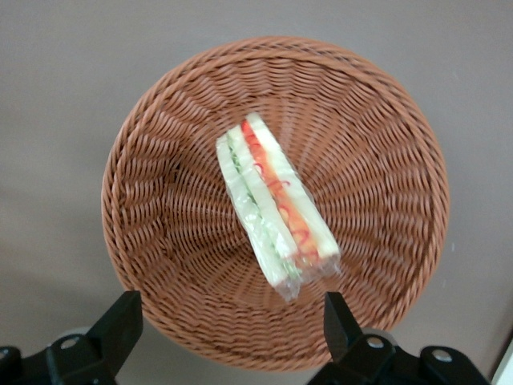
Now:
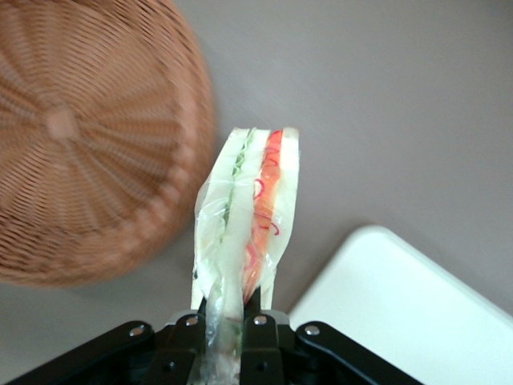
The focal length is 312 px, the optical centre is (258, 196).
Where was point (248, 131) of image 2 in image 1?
moved
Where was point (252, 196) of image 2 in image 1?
moved
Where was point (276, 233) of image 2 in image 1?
moved
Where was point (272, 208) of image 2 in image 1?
moved
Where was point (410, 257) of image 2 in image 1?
out of view
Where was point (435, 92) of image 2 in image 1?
out of view
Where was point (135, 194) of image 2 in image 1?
[359, 251]
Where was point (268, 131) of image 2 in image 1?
moved
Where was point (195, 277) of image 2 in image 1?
moved
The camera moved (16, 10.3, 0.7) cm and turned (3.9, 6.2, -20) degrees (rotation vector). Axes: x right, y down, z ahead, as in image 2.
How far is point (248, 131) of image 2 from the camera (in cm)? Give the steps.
Same point in image 1: it moved, so can't triangulate
Depth by eye ~ 21.1 cm
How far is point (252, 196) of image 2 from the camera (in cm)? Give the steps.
Same point in image 1: it moved, so can't triangulate
Depth by eye ~ 16.2 cm
